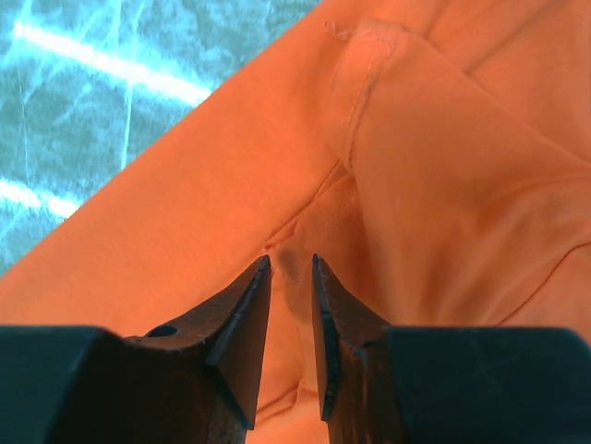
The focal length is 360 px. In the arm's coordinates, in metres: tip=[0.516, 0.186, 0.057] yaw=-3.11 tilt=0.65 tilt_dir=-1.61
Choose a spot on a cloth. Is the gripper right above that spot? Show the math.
Cloth: at (404, 139)
Spot straight below the gripper: (289, 243)
Gap right in the picture ≈ 0.054 m
Gap up in the picture ≈ 0.050 m
Picture right, in the arm's axes = (cos(yaw), sin(yaw)) = (cos(-3.11), sin(-3.11)) = (-1.000, -0.032)
Picture up, in the arm's axes = (-sin(yaw), cos(yaw)) = (0.032, -1.000)
Move = gap right × picture right + gap up × picture up = 0.054 × (-1.000, -0.032) + 0.050 × (0.032, -1.000) = (-0.052, -0.052) m
New position = tip + move = (0.516, 0.186) + (-0.052, -0.052) = (0.464, 0.134) m
Length of the move = √((-0.052)² + (-0.052)²) = 0.074 m
Lined up (within 0.02 m)? 0.074 ≥ 0.02, so no
